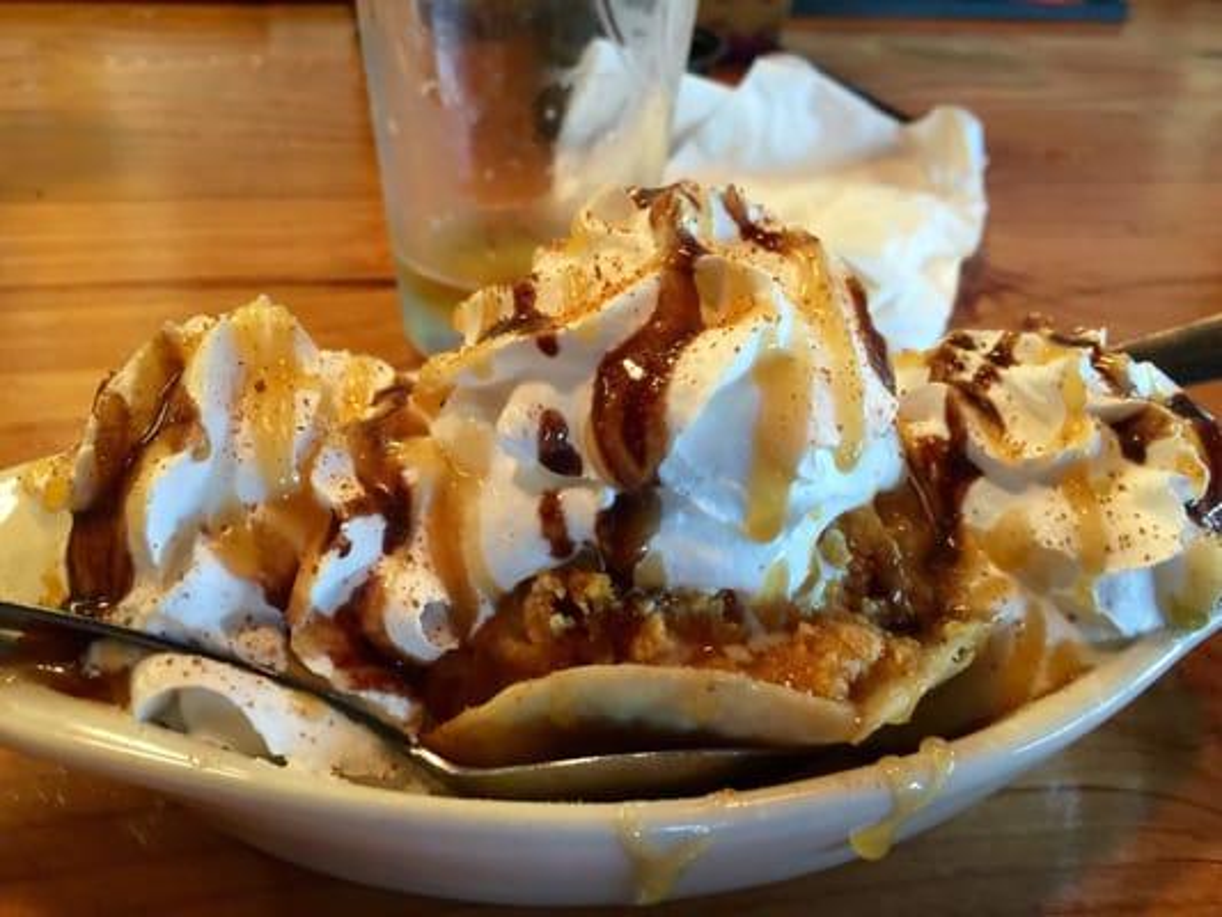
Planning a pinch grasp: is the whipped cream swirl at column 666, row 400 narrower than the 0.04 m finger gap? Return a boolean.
False
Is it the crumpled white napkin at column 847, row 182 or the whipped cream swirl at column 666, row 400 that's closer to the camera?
whipped cream swirl
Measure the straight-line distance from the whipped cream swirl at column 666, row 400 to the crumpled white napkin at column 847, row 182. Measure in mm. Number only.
302
